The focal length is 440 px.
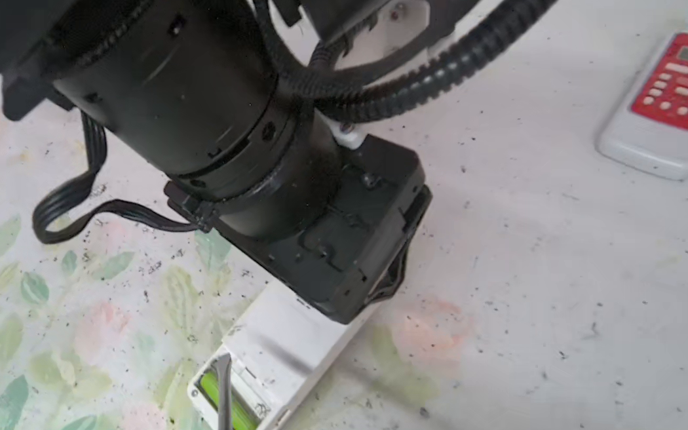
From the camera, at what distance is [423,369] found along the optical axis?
0.28 m

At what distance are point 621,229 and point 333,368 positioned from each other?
0.20m

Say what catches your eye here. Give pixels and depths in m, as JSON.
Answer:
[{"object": "seated green battery", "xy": [244, 423], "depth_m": 0.227}]

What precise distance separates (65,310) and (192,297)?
3.95 inches

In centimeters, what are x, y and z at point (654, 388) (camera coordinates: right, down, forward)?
(15.8, 8.7, 28.4)

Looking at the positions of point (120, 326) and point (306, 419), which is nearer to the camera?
point (306, 419)

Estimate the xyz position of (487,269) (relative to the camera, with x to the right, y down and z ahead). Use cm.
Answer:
(8.7, 3.4, 32.0)

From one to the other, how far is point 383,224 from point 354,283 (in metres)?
0.02

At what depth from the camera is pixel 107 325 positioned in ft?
0.93

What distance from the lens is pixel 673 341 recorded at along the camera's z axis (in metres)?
0.30

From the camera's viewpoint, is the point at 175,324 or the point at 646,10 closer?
the point at 175,324

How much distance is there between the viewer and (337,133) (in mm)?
185

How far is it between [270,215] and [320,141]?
0.03 m

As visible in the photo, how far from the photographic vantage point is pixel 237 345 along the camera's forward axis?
0.801ft

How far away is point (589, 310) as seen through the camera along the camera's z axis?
0.31 m

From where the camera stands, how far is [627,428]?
0.27 meters

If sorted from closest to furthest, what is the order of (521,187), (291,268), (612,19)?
(291,268) → (521,187) → (612,19)

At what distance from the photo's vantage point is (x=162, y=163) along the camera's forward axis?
0.13 meters
